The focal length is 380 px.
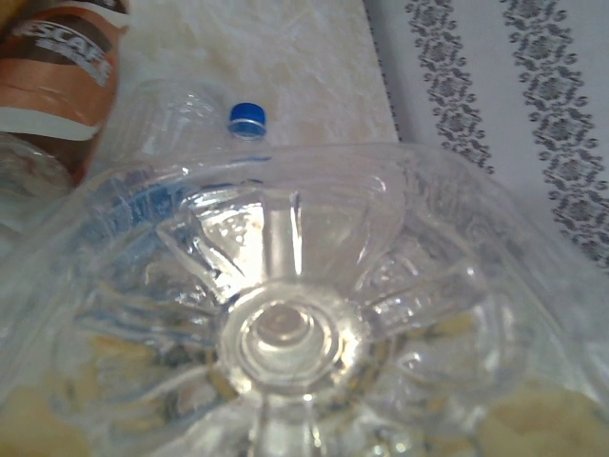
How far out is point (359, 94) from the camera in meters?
0.53

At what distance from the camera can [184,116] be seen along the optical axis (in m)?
0.30

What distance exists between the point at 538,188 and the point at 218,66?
49.1 centimetres

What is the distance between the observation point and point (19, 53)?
0.18 meters

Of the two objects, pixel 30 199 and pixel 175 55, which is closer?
pixel 30 199

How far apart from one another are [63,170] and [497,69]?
1.977 ft

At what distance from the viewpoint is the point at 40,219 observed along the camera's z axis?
0.21 metres

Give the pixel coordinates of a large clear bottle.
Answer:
[286, 315]

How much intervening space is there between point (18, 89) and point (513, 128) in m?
0.61

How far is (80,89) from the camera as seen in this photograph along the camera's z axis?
18.9 centimetres

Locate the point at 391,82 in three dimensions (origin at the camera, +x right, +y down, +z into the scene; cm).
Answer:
(16.7, -26.6, 66.6)

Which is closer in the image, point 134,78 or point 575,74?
point 134,78

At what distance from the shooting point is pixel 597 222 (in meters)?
0.52

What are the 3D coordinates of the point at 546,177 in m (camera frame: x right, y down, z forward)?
(0.367, -0.080, 0.547)

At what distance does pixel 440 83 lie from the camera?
2.019 ft

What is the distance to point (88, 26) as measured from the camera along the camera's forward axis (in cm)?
20.6

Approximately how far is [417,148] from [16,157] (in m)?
0.56

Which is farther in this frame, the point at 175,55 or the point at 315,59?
the point at 315,59
